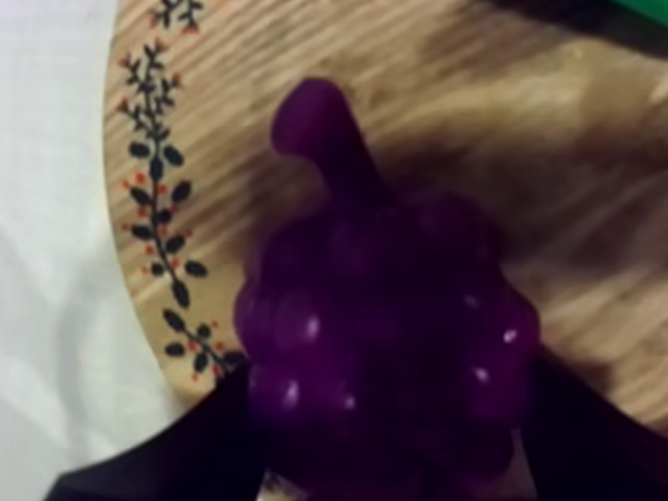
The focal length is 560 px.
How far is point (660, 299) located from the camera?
5.34 inches

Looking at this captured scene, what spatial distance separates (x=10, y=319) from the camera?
0.730 ft

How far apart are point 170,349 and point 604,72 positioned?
0.157 meters

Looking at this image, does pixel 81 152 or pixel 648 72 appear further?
pixel 81 152

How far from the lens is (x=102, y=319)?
202mm

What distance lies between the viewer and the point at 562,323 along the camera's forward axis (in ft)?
0.480

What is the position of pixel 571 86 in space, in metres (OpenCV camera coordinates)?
(0.061, -0.043, 0.131)

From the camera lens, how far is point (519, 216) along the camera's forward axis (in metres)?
0.143

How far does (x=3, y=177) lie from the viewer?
20.4 centimetres

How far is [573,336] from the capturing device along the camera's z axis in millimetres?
146

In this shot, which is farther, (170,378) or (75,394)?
(75,394)

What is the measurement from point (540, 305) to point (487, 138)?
49mm

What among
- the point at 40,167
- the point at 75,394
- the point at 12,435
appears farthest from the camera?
the point at 12,435

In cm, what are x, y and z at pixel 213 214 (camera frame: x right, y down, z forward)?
(-3.6, -1.1, 16.5)

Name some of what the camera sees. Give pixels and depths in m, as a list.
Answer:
- wooden board (618, 233): 0.136 m

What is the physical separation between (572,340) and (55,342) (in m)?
0.200

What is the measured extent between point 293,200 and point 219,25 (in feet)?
0.185

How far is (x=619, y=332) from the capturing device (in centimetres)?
14.1
